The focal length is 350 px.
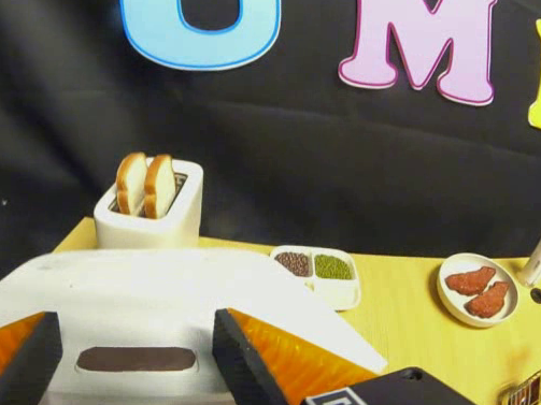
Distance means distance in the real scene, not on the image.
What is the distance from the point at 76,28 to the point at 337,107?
48.5cm

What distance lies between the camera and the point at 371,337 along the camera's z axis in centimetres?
46.6

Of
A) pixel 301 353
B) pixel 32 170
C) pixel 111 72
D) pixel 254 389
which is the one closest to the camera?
pixel 254 389

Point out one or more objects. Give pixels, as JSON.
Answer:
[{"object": "white rice cooker", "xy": [142, 297]}, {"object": "dark latch button", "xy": [137, 360]}]

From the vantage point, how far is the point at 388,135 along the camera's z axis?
62.0cm

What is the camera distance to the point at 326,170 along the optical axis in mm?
640

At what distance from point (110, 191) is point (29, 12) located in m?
0.419

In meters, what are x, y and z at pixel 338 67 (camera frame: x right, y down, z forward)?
(0.134, -0.251, 0.547)

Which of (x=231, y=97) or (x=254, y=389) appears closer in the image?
(x=254, y=389)

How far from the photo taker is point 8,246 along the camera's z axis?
64.6cm

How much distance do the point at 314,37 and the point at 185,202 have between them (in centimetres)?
37.3

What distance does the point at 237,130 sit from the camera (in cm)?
58.7

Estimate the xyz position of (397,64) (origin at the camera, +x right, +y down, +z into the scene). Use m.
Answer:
(0.254, -0.259, 0.550)

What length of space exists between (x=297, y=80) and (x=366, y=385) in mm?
543

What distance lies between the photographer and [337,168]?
0.640 meters

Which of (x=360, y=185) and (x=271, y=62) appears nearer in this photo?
(x=271, y=62)

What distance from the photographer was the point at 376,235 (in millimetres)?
723

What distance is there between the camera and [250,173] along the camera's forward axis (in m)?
0.630
